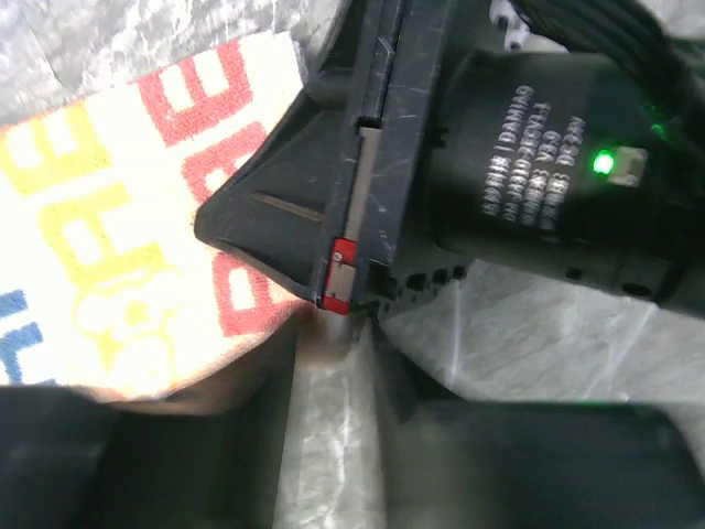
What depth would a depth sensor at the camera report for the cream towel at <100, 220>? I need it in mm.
180 mm
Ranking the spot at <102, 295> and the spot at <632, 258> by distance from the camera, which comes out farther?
The spot at <102, 295>
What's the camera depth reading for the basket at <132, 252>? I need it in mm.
Not in view
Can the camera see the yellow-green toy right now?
No
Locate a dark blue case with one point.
Not in this picture
